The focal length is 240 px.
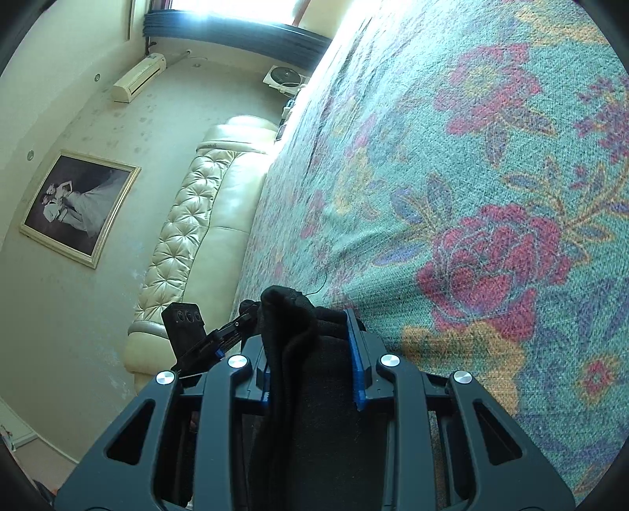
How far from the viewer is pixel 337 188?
0.27m

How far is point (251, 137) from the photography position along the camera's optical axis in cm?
157.1

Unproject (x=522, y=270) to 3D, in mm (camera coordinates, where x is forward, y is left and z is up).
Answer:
(62, -73, -6)

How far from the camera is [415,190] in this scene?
0.440 feet

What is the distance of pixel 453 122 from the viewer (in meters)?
0.11

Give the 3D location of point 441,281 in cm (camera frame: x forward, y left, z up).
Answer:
(10.0, -5.8, -1.3)

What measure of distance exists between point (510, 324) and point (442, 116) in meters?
0.12

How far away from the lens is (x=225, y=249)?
4.142 ft

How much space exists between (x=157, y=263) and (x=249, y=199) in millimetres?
676

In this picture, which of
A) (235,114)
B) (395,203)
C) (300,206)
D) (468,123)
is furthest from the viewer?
(235,114)

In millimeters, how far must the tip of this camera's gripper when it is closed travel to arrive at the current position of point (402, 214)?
81

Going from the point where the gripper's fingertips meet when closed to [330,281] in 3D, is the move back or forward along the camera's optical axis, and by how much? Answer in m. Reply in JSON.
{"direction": "forward", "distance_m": 0.087}

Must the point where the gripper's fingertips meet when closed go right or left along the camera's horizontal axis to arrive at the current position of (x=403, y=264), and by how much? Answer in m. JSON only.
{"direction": "right", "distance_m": 0.048}

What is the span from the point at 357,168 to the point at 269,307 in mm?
171

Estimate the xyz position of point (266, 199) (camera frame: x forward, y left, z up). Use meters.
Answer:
(1.084, 0.226, 0.250)

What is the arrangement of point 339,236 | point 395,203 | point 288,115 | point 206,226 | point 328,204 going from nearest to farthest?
point 395,203
point 339,236
point 328,204
point 206,226
point 288,115

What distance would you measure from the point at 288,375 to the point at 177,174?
6.487 ft

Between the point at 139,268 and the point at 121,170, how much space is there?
0.89 meters

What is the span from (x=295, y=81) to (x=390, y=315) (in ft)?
8.93

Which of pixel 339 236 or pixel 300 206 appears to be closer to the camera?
pixel 339 236

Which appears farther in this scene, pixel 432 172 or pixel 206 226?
pixel 206 226

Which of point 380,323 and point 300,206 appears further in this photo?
point 300,206

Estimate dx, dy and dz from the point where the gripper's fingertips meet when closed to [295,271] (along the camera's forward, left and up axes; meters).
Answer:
(0.201, 0.028, 0.012)

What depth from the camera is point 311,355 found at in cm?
9.9

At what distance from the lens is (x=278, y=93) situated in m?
2.26

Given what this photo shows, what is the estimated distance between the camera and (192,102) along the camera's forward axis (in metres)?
1.87

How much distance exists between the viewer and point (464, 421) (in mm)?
43
